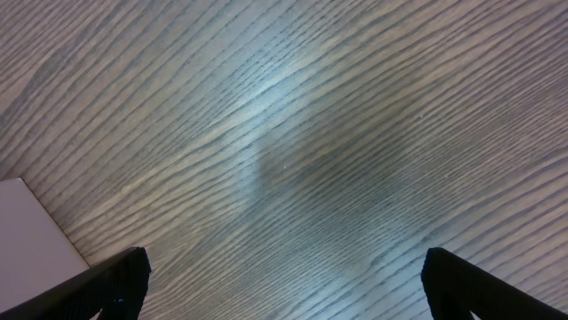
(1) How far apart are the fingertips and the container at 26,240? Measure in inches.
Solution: Approximately 9.4in.
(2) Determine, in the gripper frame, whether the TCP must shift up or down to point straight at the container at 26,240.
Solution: Down.
